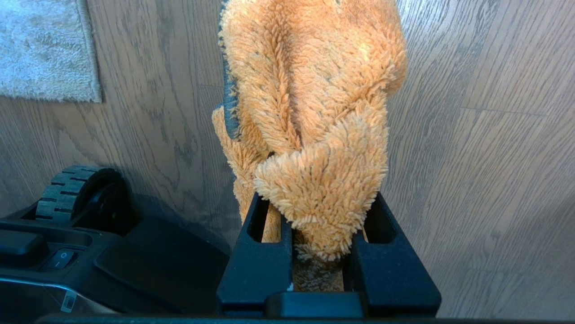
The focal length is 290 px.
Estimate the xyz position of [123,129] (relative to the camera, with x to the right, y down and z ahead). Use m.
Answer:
(-0.267, -0.048, 0.471)

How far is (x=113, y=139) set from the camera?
1.579 feet

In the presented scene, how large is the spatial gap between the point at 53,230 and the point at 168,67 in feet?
0.849

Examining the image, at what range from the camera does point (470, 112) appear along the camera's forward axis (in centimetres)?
42.4

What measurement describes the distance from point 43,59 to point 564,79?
741 millimetres

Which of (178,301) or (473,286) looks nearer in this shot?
(178,301)

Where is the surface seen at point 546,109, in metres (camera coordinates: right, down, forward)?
(0.386, -0.072, 0.411)

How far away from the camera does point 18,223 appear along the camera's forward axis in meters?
0.343

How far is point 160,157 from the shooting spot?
0.492 metres

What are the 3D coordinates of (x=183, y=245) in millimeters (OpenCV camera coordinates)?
(-169, 143, 470)

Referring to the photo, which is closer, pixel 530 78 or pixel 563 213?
pixel 530 78

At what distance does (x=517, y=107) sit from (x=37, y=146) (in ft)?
2.574

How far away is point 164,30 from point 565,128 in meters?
0.608

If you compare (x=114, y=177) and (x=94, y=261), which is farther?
(x=114, y=177)

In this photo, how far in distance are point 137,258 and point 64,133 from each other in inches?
11.44

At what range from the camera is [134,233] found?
44.1cm

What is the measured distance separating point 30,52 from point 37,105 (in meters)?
0.095

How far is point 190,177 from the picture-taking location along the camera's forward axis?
1.661 feet

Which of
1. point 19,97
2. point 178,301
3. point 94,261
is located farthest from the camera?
point 19,97

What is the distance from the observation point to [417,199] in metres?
0.497

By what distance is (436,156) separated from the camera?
45.9 cm

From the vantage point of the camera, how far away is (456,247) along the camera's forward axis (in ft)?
1.750

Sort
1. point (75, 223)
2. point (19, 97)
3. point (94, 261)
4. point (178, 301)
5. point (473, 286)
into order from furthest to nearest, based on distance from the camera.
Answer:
point (473, 286) > point (19, 97) > point (75, 223) > point (178, 301) > point (94, 261)
